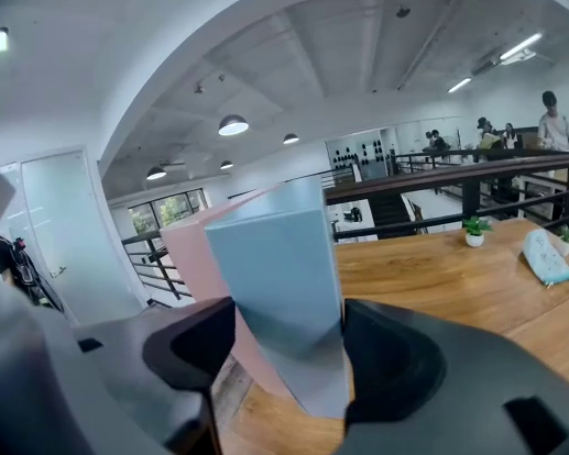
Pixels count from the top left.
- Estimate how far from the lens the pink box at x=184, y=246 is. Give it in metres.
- roughly 0.126 metres
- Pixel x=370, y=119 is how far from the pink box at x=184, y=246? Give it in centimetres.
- roughly 676.5 centimetres
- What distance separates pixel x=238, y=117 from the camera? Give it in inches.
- roughly 90.3 inches
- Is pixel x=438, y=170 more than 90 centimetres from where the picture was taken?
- no
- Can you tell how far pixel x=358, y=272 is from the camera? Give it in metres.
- roughly 0.482 metres
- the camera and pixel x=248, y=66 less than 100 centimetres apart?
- no
